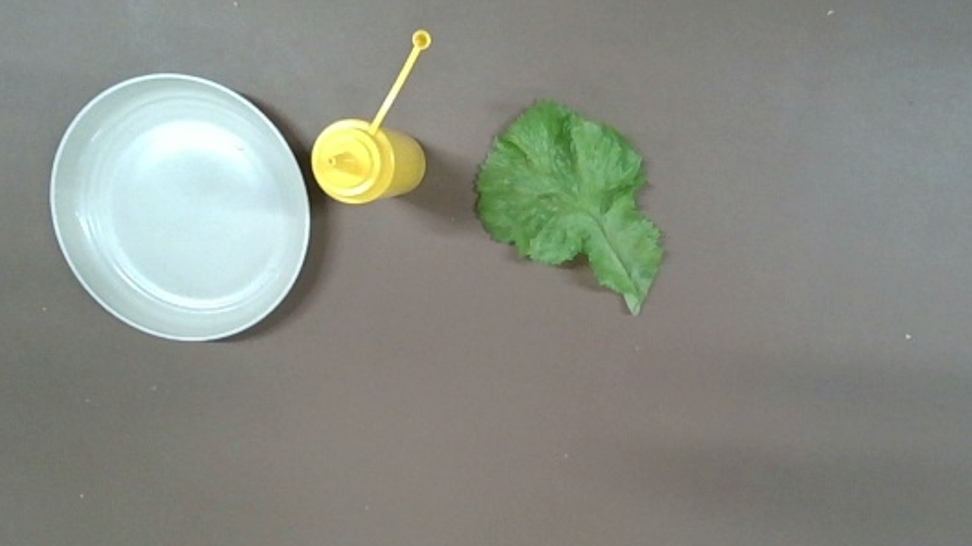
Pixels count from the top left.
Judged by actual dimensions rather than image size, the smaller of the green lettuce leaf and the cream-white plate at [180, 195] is the green lettuce leaf.
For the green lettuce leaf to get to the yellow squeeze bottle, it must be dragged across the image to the left.
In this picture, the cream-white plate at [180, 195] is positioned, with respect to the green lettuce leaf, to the left.
